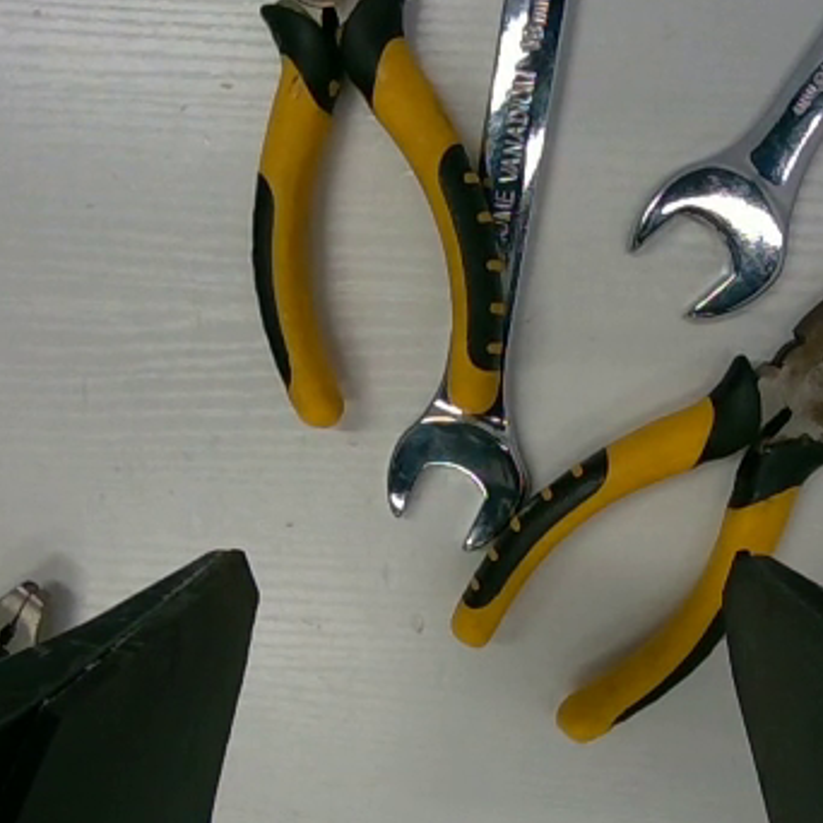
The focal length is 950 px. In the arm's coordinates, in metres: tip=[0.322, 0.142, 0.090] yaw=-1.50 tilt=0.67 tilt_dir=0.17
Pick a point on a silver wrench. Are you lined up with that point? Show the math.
Silver wrench: at (739, 191)
Where the gripper would land, going straight down: (516, 461)
Gap right in the picture ~ 0.052 m
Gap up in the picture ~ 0.064 m
Picture right, in the arm's axes = (cos(yaw), sin(yaw)) = (cos(-1.50), sin(-1.50)) = (0.071, -0.997)
Picture up, in the arm's axes = (-sin(yaw), cos(yaw)) = (0.997, 0.071)
Move = gap right * picture right + gap up * picture up = 0.052 * (0.071, -0.997) + 0.064 * (0.997, 0.071) = (0.068, -0.047) m
Goal = tip + move = (0.322, 0.142) + (0.068, -0.047) = (0.390, 0.095) m
Length of the move = sqrt(0.068**2 + (-0.047)**2) = 0.083 m
Lined up (within 0.02 m)? 0.083 >= 0.02, so no
